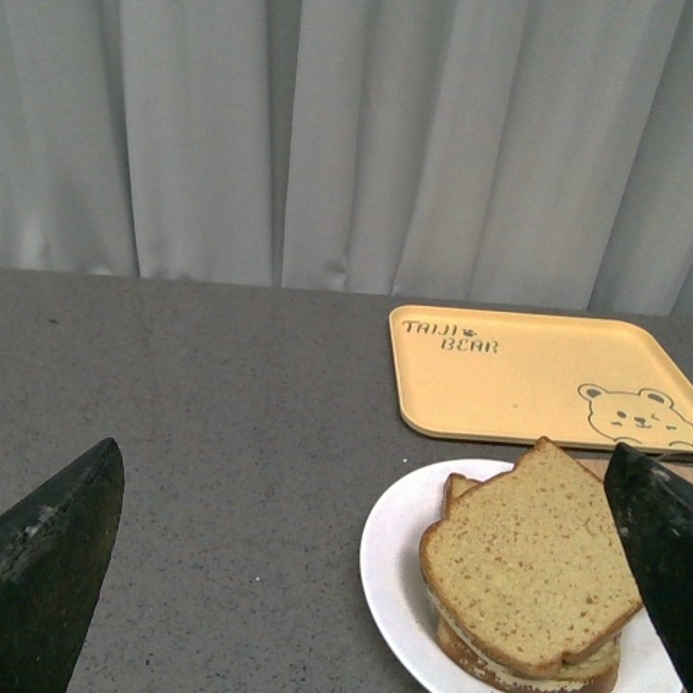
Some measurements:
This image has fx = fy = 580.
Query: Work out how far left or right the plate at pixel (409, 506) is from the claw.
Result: Something like 6.4 cm right.
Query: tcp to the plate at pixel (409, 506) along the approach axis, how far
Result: The plate at pixel (409, 506) is 22.7 cm ahead.
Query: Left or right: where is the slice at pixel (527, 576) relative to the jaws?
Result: The slice at pixel (527, 576)? right.
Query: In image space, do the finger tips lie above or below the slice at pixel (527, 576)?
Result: In the photo, the finger tips are above the slice at pixel (527, 576).
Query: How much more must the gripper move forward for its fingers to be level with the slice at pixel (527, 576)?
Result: It's 14.4 cm.
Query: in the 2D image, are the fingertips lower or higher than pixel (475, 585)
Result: The fingertips are higher in the 2D image.
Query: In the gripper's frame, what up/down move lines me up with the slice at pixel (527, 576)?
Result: You'd move 21.0 cm down.
